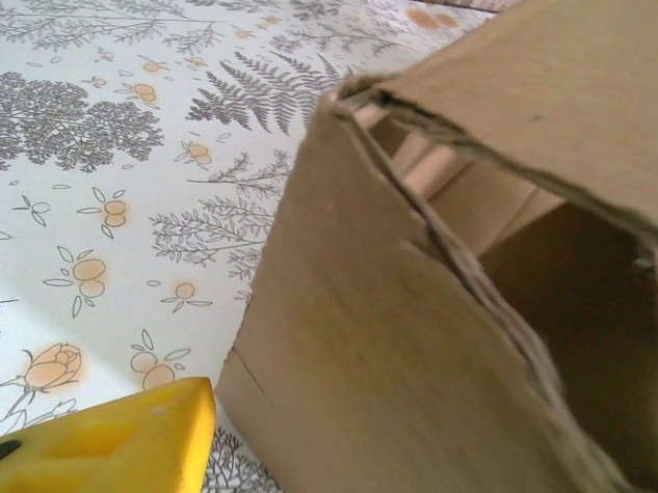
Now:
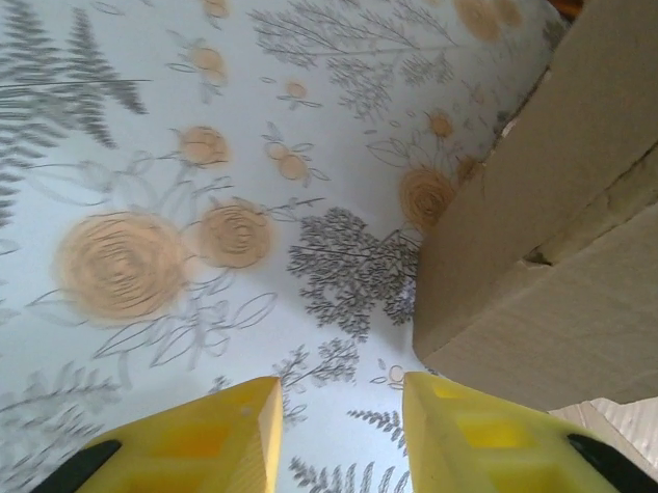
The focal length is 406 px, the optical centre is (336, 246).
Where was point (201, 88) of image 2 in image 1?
[73, 302]
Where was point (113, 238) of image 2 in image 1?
out of view
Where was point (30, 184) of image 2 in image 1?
out of view
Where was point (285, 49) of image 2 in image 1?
[182, 248]
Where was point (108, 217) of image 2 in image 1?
out of view
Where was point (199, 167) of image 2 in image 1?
[41, 392]
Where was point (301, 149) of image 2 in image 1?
[175, 357]
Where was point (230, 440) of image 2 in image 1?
on the gripper
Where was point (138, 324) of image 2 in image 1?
out of view
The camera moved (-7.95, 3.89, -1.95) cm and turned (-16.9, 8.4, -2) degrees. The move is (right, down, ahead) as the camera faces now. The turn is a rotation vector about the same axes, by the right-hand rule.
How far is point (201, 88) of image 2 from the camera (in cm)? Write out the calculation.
In image 1: (73, 302)
Lens distortion: small
Corrected for the turn = (73, 302) rotated by (16.9, -8.4, 2) degrees = (-23, 169)
Parallax in x = -23 − 201 = -224 px
Pixels from centre = -23 − 336 = -359 px
Depth = (focal length × move right − pixels from centre × move ahead) / parallax = (406 × (-7.95) − (-359) × (-1.95)) / (-224) = (-3227.7 − 700.05) / (-224) = -3927.75 / (-224) = 17.5 cm
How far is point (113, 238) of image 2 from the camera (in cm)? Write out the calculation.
In image 1: out of view, so can't triangulate
Depth by eye ≈ 14.1 cm
